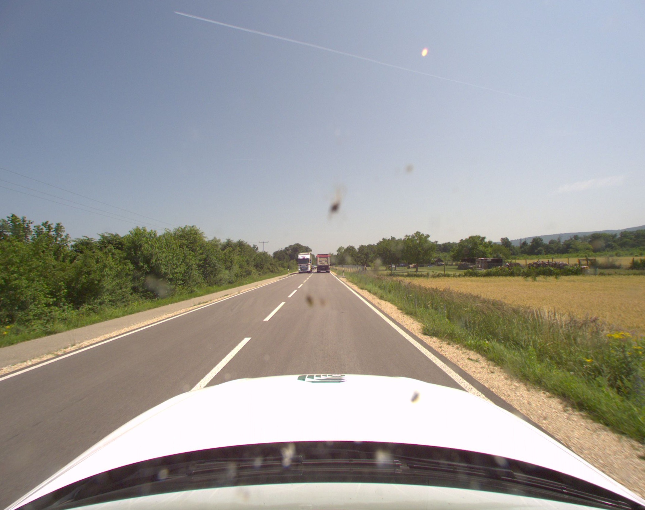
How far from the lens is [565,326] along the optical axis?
19.4 feet

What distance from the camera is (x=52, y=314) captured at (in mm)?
9755

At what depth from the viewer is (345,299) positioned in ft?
41.9

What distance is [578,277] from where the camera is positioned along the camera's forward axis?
24.9 metres

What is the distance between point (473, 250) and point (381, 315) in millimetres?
71407

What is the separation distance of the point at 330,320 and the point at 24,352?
7.42 meters

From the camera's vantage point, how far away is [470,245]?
73768 mm

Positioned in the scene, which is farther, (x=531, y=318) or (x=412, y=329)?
(x=412, y=329)

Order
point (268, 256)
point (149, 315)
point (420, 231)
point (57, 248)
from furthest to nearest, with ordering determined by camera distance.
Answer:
point (268, 256) > point (420, 231) > point (57, 248) > point (149, 315)

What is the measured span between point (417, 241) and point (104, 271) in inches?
2394

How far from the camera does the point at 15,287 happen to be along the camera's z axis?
29.3 ft

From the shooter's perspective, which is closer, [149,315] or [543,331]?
[543,331]

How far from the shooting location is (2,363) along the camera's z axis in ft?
19.4

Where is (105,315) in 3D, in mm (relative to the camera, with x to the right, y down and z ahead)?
(-8524, 2352, 11249)

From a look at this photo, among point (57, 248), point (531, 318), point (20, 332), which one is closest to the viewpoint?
point (531, 318)

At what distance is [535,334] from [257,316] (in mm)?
6917

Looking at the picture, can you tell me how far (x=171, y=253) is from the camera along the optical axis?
17759 millimetres

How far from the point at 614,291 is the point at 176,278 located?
2523 cm

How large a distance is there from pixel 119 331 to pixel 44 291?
406 centimetres

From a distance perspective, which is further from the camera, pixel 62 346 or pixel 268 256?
pixel 268 256

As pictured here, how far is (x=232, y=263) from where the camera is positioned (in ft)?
102

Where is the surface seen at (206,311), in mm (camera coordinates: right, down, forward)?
(-4313, 2063, 10718)

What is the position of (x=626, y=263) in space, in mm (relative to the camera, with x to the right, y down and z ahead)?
(46238, 1281, 45287)
